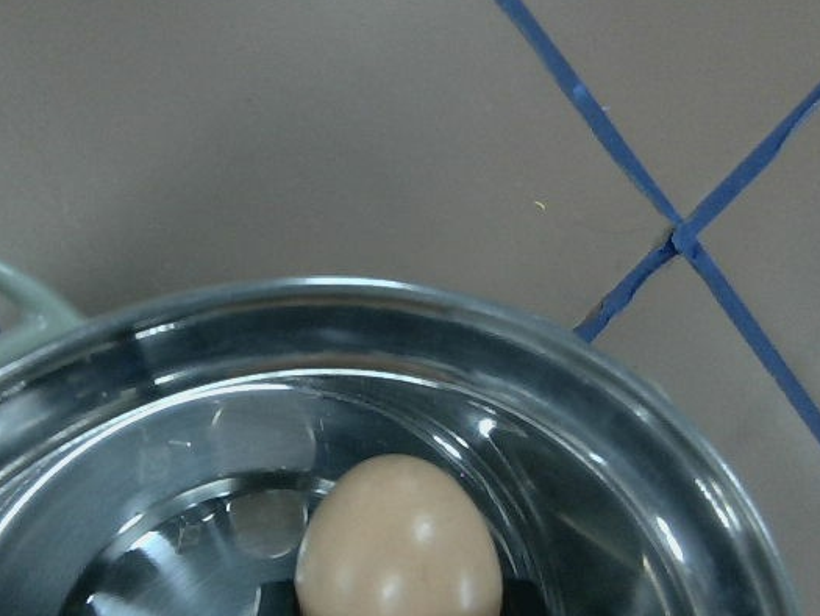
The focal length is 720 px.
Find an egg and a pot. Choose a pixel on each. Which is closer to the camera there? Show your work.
Egg: at (400, 576), depth ≈ 14.2 cm
Pot: at (63, 526), depth ≈ 19.8 cm
Depths: 14.2 < 19.8
Closer: egg
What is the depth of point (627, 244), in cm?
30.6
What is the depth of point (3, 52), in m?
0.241
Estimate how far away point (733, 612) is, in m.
0.177
